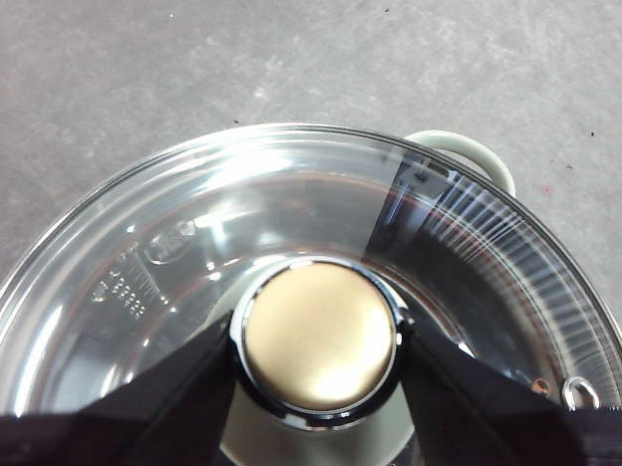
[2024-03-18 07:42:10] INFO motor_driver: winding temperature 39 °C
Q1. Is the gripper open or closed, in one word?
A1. Open

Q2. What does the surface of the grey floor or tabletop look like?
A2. It is a mottled grey with small dark specks scattered over it.

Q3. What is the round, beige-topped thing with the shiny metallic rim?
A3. It is the knob used to lift a lid.

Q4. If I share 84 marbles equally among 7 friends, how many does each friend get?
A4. Each friend gets 12 marbles.

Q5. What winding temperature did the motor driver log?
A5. 39 °C

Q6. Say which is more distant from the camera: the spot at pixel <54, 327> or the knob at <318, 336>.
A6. spot at pixel <54, 327>

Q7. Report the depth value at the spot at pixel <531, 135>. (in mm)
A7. 411

